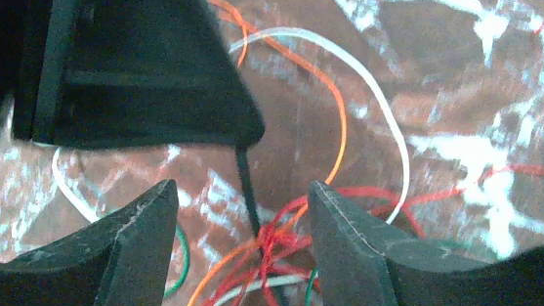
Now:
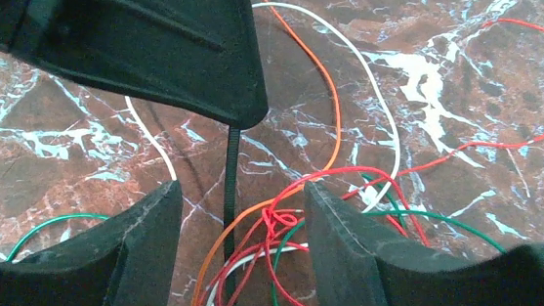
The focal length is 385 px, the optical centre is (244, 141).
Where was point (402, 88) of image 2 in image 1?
[458, 187]
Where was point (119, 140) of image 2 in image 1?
hidden
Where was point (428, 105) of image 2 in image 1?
[493, 208]
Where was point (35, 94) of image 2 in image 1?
[54, 206]
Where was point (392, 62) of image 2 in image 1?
[445, 151]
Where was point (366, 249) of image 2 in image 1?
on the gripper
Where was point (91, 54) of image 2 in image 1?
moved
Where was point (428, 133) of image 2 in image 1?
[493, 249]
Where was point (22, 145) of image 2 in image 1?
hidden
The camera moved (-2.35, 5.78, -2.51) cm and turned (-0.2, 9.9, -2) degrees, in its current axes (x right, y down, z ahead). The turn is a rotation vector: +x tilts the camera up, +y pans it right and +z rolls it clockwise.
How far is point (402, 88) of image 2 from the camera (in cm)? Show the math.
In image 1: (458, 187)
Lens distortion: small
Corrected for the turn = (458, 187) rotated by (0.2, -9.9, 2) degrees = (376, 188)
Shift in y = 188 - 88 = 100 px
Pixels from centre = 188 - 141 = 47 px
Depth = (focal length * move down - pixels from centre * move ahead) / shift = (385 * 5.78 - 47 * (-2.51)) / 100 = (2225.3 - (-117.97)) / 100 = 2343.27 / 100 = 23.4 cm
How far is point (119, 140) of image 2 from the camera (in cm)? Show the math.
In image 1: hidden, so can't triangulate
Depth: about 20.5 cm
